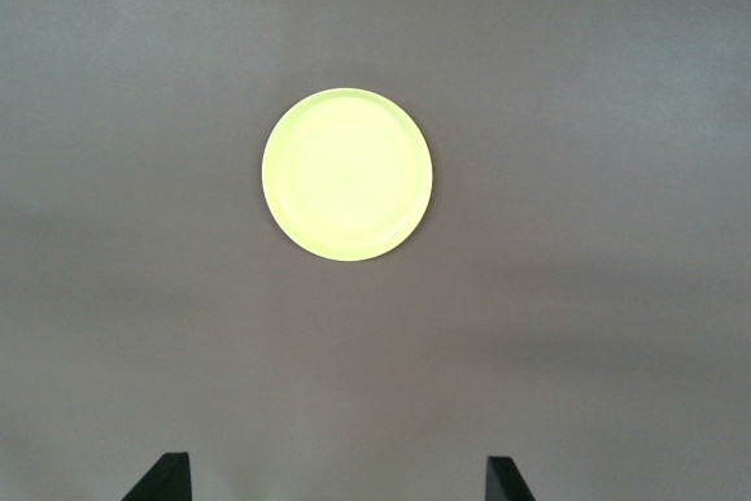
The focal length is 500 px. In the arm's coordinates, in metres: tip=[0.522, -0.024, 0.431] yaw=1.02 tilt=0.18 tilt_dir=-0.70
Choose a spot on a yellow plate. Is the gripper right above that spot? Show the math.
Yellow plate: at (345, 168)
Going straight down, the gripper lands at: (373, 229)
Error right in the picture ~ -0.030 m
Error up in the picture ~ 0.070 m
Picture right, in the arm's axes = (cos(yaw), sin(yaw)) = (cos(1.02), sin(1.02)) = (0.523, 0.852)
Picture up, in the arm's axes = (-sin(yaw), cos(yaw)) = (-0.852, 0.523)
Move = error right * picture right + error up * picture up = -0.030 * (0.523, 0.852) + 0.070 * (-0.852, 0.523) = (-0.075, 0.011) m
New position = tip + move = (0.522, -0.024) + (-0.075, 0.011) = (0.447, -0.013) m
Length of the move = sqrt((-0.075)**2 + 0.011**2) = 0.076 m
Lined up (within 0.02 m)? 0.076 >= 0.02, so no
